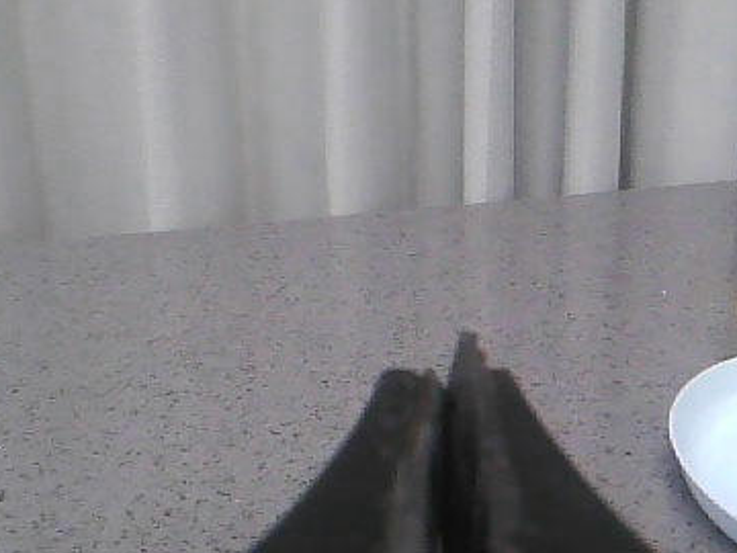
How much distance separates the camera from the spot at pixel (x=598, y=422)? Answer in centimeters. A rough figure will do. The spot at pixel (x=598, y=422) sits about 48cm away.
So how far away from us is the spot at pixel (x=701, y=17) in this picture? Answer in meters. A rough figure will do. It's roughly 0.78m from the lens.
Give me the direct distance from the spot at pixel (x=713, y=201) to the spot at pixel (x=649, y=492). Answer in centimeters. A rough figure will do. Estimated: 41cm.
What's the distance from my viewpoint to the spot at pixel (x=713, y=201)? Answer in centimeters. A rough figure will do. Estimated at 78cm.
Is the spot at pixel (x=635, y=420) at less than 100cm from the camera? yep
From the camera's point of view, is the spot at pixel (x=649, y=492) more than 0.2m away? yep
